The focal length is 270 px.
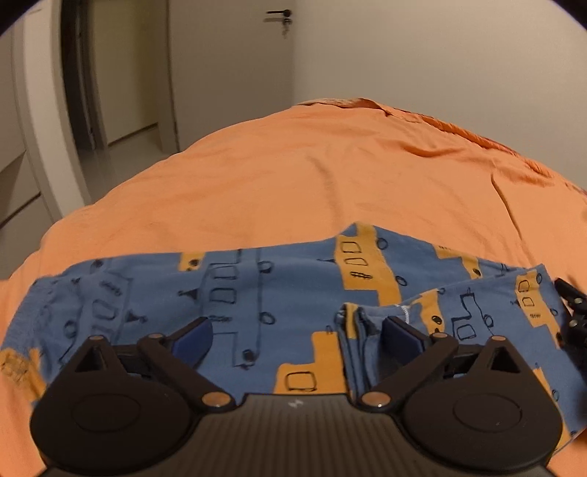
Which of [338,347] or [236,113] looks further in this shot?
[236,113]

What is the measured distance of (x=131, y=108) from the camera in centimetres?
241.2

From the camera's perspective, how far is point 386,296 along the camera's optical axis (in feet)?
0.608

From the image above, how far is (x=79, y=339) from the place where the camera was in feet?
0.409

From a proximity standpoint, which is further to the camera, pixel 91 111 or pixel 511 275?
pixel 91 111

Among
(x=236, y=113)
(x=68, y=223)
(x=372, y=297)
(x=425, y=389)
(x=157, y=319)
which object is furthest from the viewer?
(x=236, y=113)

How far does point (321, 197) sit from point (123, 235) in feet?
0.694

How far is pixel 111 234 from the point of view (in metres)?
0.233

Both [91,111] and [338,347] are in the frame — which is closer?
[338,347]

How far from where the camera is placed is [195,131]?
2.021 m

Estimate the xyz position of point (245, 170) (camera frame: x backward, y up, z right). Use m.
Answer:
(-0.331, 0.100, -0.064)

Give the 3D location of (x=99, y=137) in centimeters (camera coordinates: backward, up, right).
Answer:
(-231.2, 128.0, -223.6)

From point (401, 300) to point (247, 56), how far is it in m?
2.011

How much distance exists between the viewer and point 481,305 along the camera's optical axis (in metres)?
0.177

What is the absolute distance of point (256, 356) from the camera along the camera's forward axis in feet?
0.479

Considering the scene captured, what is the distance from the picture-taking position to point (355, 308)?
16.9 centimetres

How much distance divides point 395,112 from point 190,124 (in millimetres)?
1880

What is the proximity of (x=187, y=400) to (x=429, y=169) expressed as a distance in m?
0.422

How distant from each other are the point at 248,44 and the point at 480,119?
1611 mm

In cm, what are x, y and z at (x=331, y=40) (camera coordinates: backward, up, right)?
(-140.7, 138.5, 23.2)

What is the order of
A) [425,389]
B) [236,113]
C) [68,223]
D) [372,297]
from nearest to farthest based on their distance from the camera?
[425,389], [372,297], [68,223], [236,113]

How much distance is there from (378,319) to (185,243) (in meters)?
0.172

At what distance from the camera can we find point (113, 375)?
0.191 ft
